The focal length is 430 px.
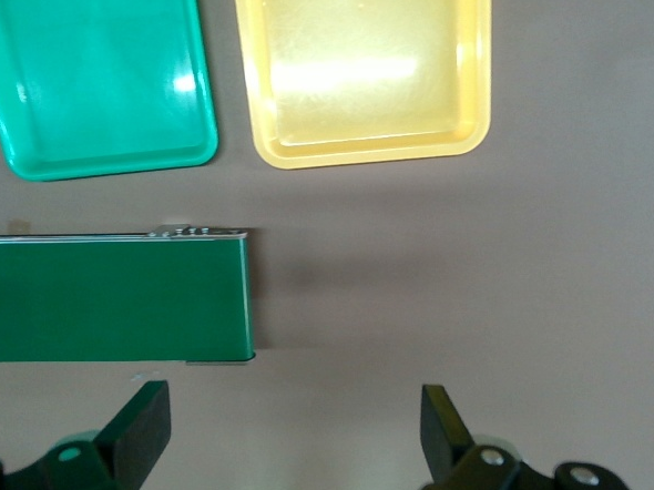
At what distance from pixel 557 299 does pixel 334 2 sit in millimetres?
455

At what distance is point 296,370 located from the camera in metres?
0.59

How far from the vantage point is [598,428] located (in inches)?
23.84

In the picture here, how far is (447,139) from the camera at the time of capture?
49.1cm

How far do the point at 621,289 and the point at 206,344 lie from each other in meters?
0.53

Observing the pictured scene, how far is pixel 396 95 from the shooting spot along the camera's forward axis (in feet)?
1.61

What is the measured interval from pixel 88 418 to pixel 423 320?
500 mm

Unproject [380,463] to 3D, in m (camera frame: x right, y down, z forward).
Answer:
(0.079, 0.321, 0.630)

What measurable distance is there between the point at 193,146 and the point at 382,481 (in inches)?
21.41

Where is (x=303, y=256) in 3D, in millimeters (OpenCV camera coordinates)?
(-30, 15, 546)

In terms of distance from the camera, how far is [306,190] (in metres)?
0.52

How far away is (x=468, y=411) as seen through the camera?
0.60 m

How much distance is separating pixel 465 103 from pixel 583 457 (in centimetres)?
53.3

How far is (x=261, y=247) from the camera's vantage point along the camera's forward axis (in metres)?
0.54

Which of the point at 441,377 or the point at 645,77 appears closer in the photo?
the point at 645,77

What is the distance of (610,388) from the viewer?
588 millimetres

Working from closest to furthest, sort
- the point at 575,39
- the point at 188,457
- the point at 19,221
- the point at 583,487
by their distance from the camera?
the point at 583,487
the point at 575,39
the point at 19,221
the point at 188,457

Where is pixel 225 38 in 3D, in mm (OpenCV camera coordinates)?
(-114, -233, 477)

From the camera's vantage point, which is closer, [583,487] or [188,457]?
[583,487]

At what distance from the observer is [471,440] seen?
0.12 metres

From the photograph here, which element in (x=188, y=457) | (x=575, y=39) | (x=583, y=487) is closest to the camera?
(x=583, y=487)

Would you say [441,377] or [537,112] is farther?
[441,377]

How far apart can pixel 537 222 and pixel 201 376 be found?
19.21 inches
